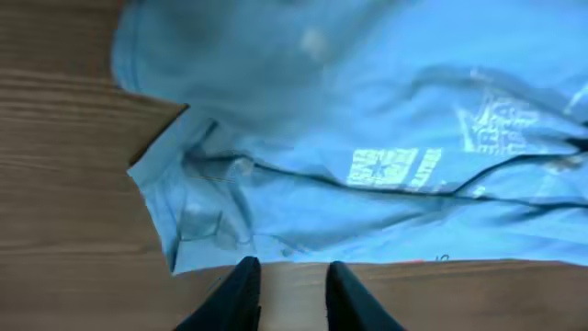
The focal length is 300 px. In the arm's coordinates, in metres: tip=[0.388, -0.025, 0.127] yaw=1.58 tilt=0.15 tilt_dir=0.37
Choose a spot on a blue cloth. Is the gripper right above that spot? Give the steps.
Blue cloth: pixel (374, 142)
Going straight down, the gripper lands at: (284, 107)
Gap right in the picture ~ 0.068 m
Gap up in the picture ~ -0.029 m
Picture right, in the arm's axes = (cos(yaw), sin(yaw)) = (cos(1.58), sin(1.58)) = (-0.009, 1.000)
Picture up, in the arm's axes = (-sin(yaw), cos(yaw)) = (-1.000, -0.009)
Move = gap right * picture right + gap up * picture up = 0.068 * (-0.009, 1.000) + (-0.029) * (-1.000, -0.009) = (0.028, 0.068) m
Target = tip + move = (0.388, -0.025) + (0.028, 0.068) = (0.416, 0.043) m
Distance to move = sqrt(0.028**2 + 0.068**2) = 0.074 m
Lined up (within 0.02 m)? 0.074 >= 0.02, so no
